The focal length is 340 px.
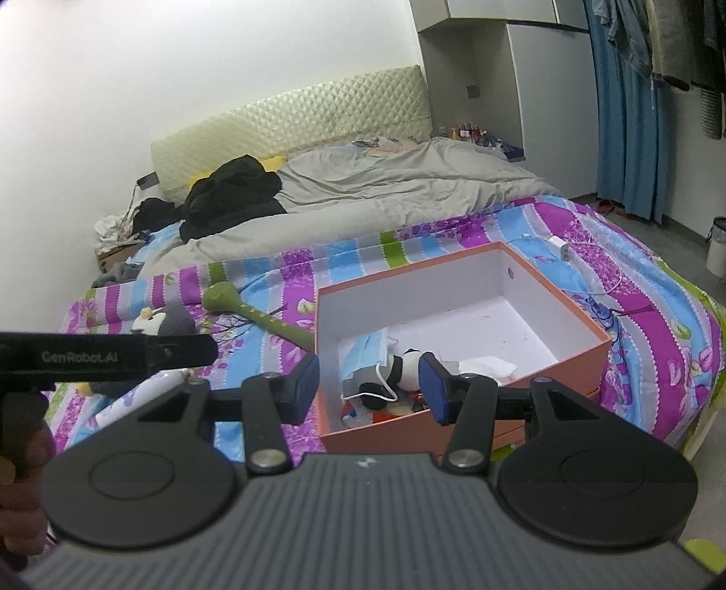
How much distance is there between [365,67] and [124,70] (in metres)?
1.725

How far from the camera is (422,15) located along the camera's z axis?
158.5 centimetres

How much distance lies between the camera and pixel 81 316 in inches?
33.87

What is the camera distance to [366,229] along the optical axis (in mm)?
890

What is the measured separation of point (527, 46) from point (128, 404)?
2363 millimetres

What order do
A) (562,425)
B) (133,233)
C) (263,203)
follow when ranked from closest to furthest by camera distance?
1. (562,425)
2. (263,203)
3. (133,233)

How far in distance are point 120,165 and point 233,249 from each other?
5.950 ft

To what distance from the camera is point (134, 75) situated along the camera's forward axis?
156.6 centimetres

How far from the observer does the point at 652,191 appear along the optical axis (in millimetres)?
1546

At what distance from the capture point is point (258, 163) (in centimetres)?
137.8

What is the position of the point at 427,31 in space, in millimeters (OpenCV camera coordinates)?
(387, -1640, 1730)

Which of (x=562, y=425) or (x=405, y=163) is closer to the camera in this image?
(x=562, y=425)

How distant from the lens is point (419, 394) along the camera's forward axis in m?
0.427

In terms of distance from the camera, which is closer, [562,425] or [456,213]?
[562,425]

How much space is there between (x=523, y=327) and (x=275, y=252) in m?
0.645

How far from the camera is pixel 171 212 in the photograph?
184.2 centimetres

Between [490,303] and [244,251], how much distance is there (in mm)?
658

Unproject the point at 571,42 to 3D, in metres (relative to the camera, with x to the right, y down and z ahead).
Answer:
(1.317, -1.560, 1.462)

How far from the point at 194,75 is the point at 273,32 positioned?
23.36 inches

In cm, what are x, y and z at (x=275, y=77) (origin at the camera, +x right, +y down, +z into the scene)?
(-59.8, -132.3, 183.0)

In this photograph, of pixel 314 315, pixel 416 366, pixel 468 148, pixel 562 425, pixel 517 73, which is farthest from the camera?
pixel 517 73

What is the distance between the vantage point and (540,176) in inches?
74.87

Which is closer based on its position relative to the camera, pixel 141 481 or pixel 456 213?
pixel 141 481
